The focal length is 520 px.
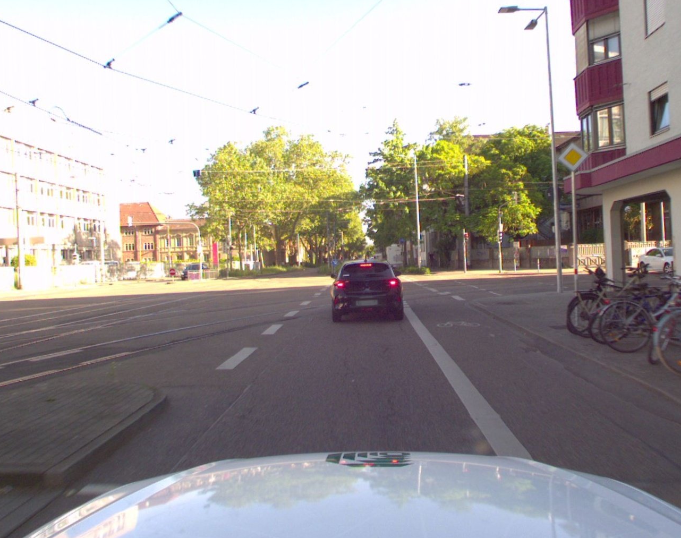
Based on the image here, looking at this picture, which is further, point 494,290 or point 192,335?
point 494,290

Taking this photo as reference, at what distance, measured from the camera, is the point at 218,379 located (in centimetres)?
678

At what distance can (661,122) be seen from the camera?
45.9 ft

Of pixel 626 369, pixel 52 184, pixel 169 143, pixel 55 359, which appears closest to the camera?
pixel 626 369

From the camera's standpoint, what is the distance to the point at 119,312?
18347mm

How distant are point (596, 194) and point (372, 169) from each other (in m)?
29.0

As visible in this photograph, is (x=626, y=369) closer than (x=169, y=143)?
Yes

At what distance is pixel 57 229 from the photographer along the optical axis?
3146 inches

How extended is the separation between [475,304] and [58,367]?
10.2 metres

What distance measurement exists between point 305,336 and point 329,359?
7.47 ft

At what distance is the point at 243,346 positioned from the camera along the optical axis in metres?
9.20

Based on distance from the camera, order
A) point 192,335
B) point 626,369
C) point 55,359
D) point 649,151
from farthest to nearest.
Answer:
point 649,151
point 192,335
point 55,359
point 626,369

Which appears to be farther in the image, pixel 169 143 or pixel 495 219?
pixel 495 219

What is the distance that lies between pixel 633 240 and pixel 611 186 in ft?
97.9

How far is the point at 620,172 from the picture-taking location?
13939 mm

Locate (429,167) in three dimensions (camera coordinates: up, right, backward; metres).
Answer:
(8.89, 7.95, -45.12)

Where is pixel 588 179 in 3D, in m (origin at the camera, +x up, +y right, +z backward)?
(2.75, 7.81, -15.79)

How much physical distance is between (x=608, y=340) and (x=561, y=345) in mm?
830

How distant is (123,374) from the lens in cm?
699

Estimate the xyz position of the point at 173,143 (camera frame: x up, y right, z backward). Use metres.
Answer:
(3.90, -5.23, -16.39)

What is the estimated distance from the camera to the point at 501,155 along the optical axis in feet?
177

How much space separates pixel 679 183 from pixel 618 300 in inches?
306

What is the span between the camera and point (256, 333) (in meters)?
10.9
